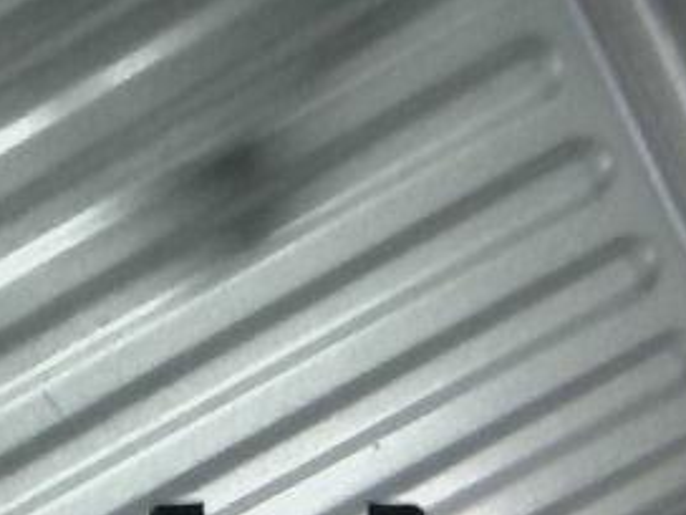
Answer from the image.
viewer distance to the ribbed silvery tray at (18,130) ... 0.194 m
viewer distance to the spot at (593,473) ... 0.228 m
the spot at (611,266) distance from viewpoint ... 0.217 m
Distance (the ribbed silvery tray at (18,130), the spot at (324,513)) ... 0.091 m
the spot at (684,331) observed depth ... 0.223 m
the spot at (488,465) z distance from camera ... 0.225 m
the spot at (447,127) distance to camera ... 0.205 m
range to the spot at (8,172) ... 0.196 m
